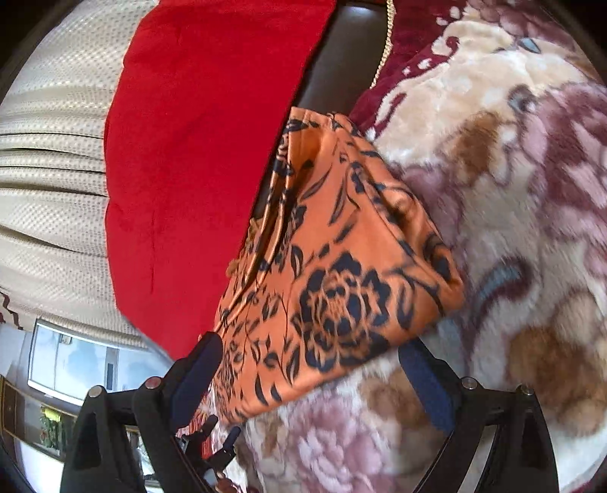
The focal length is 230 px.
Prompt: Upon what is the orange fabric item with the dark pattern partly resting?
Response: It is partly resting on a plush blanket with a floral pattern.

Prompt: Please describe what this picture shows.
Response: A black gripper is positioned around an orange fabric item with a dark floral pattern, with a plush floral blanket, a plain red fabric item and cream textured fabric around it.

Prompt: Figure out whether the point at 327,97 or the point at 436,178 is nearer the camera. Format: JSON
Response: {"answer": "point at 436,178"}

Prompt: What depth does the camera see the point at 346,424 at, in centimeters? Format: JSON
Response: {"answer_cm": 12.7}

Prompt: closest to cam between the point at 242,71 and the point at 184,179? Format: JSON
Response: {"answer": "point at 242,71"}

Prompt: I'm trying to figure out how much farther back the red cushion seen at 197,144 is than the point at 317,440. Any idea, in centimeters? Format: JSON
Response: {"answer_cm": 19.8}

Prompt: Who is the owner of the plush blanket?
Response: The photo cannot show that.

